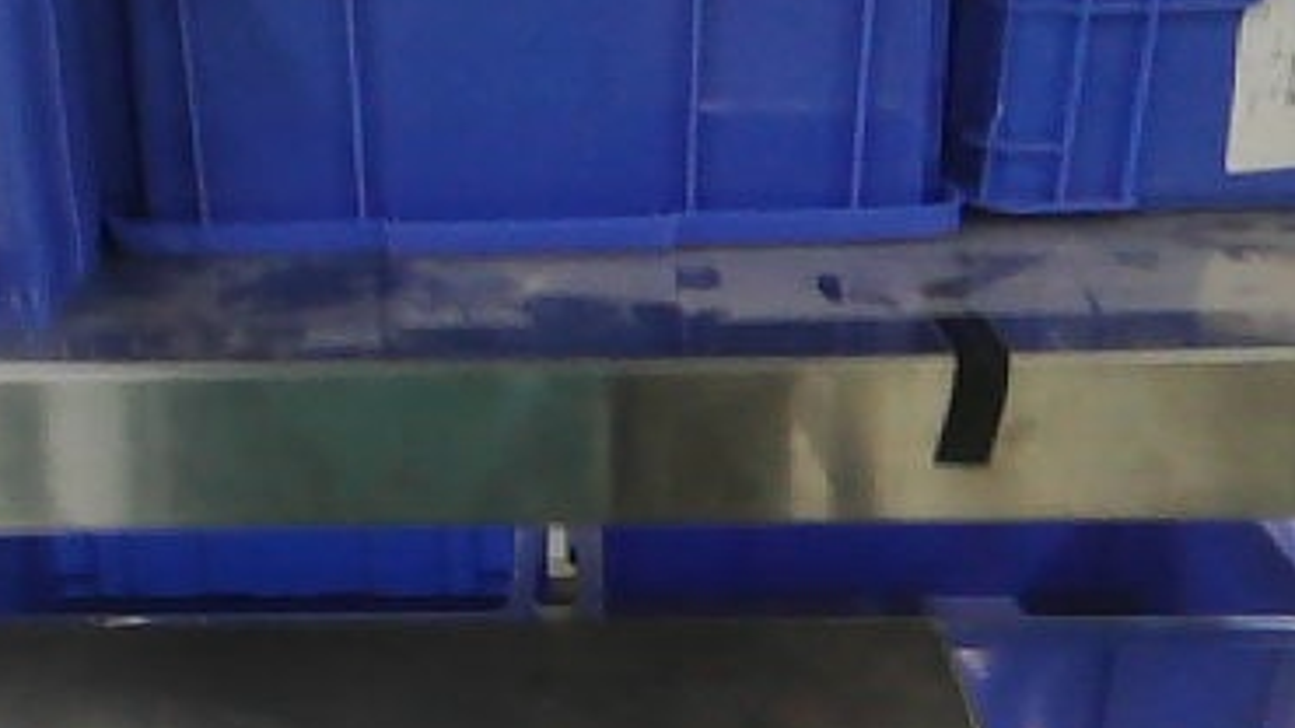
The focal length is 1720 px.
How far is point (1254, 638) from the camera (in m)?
1.04
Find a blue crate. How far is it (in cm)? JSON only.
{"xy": [477, 15], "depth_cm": 67.7}
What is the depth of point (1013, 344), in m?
0.55
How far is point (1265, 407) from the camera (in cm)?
54.0
